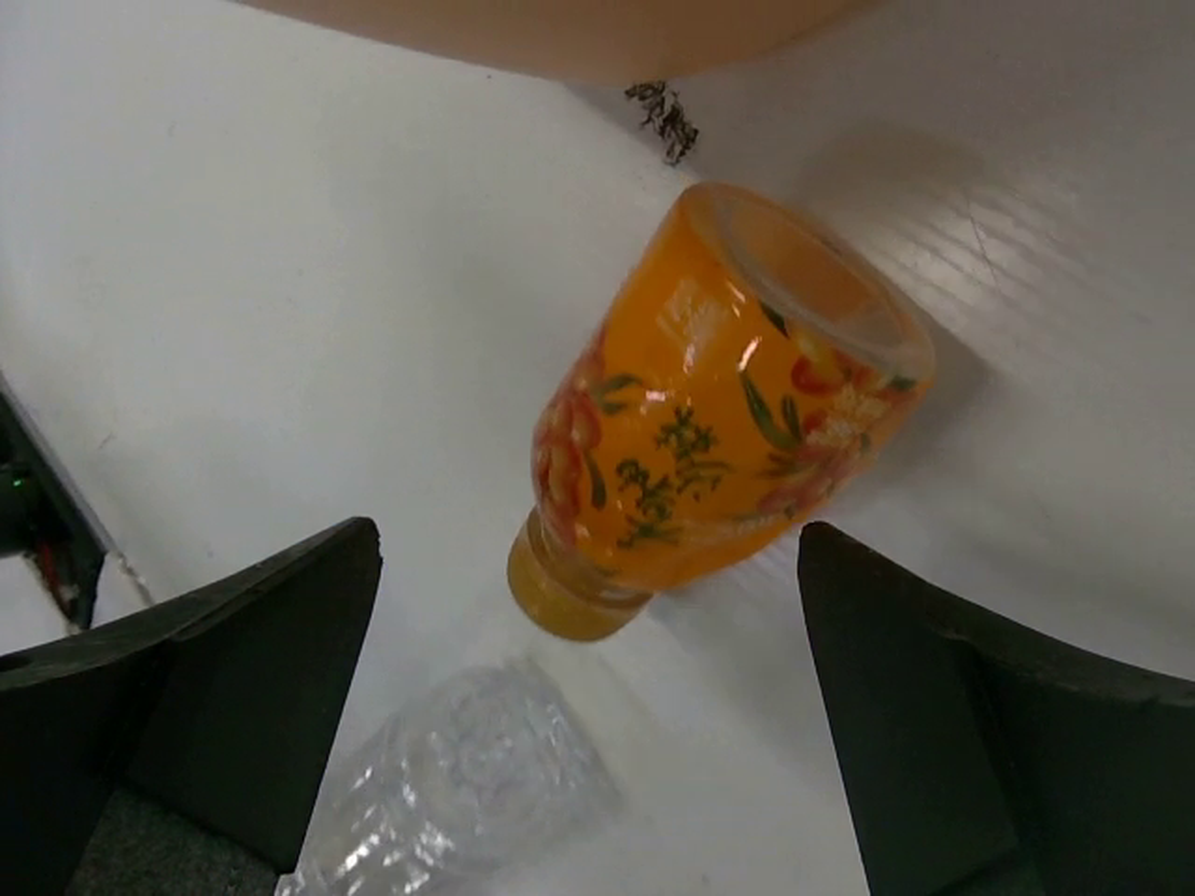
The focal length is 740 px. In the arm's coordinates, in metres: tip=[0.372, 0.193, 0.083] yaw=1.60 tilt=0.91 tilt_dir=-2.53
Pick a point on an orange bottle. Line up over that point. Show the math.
Orange bottle: pixel (753, 364)
Going straight down, the gripper lands at: (611, 527)
Offset right in the picture: about 0.033 m
Offset up in the picture: about 0.036 m
Picture right, in the arm's axes = (cos(yaw), sin(yaw)) = (cos(1.60), sin(1.60)) = (-0.029, 1.000)
Picture up, in the arm's axes = (-sin(yaw), cos(yaw)) = (-1.000, -0.029)
Move = offset right * picture right + offset up * picture up = 0.033 * (-0.029, 1.000) + 0.036 * (-1.000, -0.029) = (-0.037, 0.032) m
New position = tip + move = (0.372, 0.193) + (-0.037, 0.032) = (0.335, 0.225) m
Length of the move = sqrt((-0.037)^2 + 0.032^2) = 0.049 m
Lined up already (within 0.02 m)? 0.049 >= 0.02, so no
